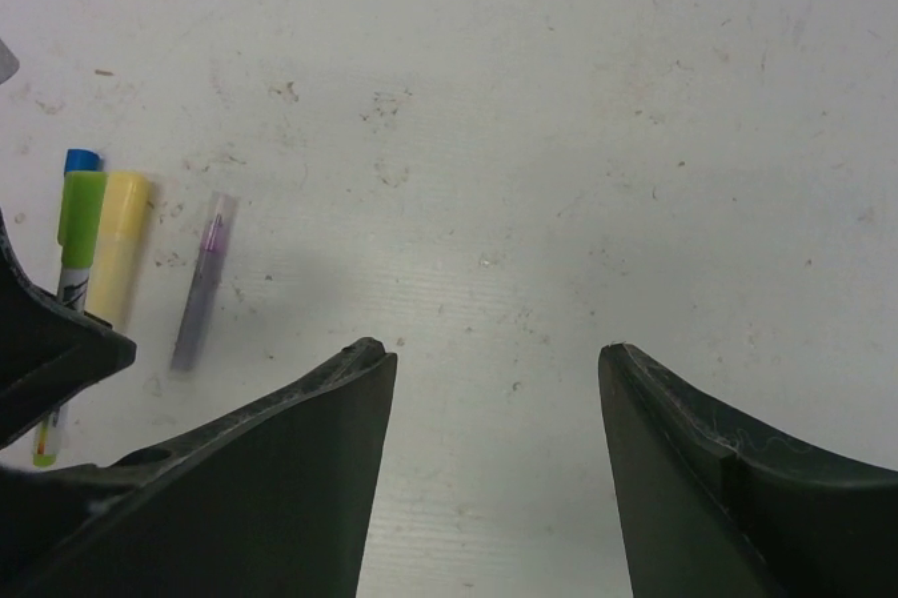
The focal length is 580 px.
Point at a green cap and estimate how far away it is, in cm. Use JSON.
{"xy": [83, 188], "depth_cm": 22.7}
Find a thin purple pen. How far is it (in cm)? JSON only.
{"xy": [224, 204], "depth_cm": 37.4}
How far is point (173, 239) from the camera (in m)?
0.371
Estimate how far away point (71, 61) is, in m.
0.388
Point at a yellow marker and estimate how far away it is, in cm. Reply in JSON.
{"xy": [129, 188], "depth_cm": 35.9}
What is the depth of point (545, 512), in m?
0.351
